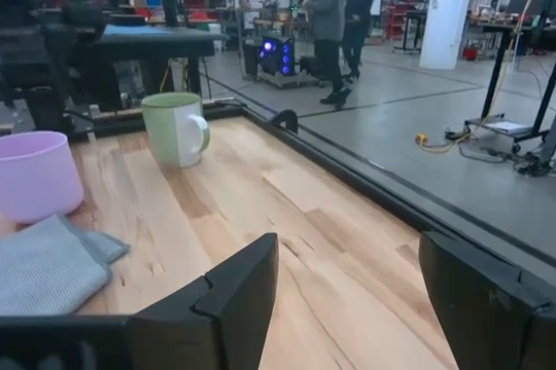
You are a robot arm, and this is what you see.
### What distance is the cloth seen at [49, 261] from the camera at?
Roughly 322 mm

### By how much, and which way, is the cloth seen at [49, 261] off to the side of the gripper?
271 mm left

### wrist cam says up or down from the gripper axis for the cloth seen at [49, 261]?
Down

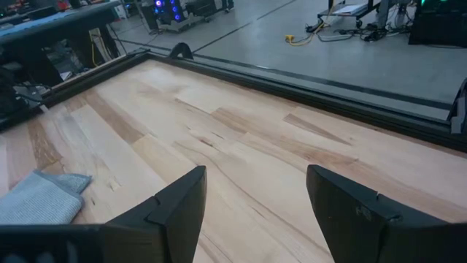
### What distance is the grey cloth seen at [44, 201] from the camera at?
Roughly 309 mm

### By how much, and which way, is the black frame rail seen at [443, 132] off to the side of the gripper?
212 mm right

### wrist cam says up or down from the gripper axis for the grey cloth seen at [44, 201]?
Down

